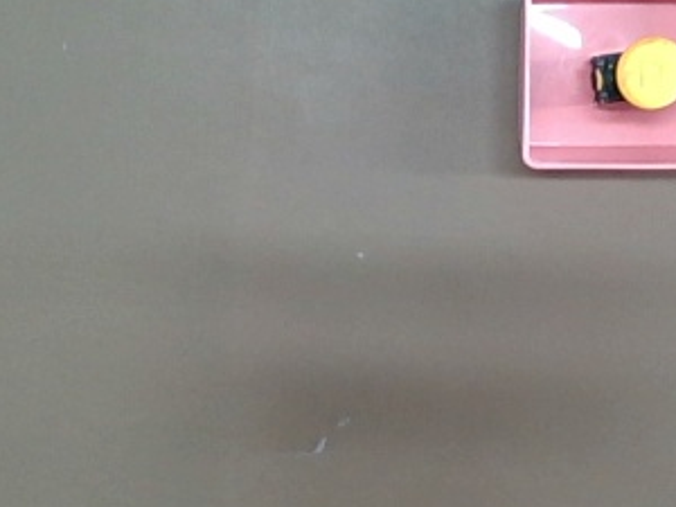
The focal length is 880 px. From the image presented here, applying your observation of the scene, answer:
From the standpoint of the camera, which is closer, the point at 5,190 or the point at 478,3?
the point at 478,3

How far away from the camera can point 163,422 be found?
60.0cm

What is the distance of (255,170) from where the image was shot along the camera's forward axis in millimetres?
568

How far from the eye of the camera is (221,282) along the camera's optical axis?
1.907ft

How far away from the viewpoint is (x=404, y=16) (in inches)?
21.50

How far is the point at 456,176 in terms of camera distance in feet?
1.837

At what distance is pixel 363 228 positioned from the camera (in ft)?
1.868

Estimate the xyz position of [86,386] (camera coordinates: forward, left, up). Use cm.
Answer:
(59.9, 16.8, -9.0)

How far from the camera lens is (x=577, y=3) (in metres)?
0.535

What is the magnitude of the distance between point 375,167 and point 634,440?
0.255 m

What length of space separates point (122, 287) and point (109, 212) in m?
0.050

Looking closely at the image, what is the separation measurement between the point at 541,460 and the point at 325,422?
0.149m

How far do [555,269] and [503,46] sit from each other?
148 mm

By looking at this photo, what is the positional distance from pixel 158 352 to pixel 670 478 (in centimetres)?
35.8

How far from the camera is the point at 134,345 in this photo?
59.2 cm

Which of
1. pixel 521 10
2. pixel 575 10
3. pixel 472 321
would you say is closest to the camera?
pixel 521 10

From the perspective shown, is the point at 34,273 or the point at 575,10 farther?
the point at 34,273

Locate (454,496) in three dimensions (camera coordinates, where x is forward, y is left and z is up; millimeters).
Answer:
(595, -80, -167)

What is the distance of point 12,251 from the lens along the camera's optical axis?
58.7cm

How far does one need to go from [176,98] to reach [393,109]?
0.454 feet

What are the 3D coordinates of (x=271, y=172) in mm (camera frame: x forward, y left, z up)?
(567, 42, 52)

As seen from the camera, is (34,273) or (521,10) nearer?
(521,10)

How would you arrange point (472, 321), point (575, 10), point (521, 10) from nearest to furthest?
point (521, 10) → point (575, 10) → point (472, 321)
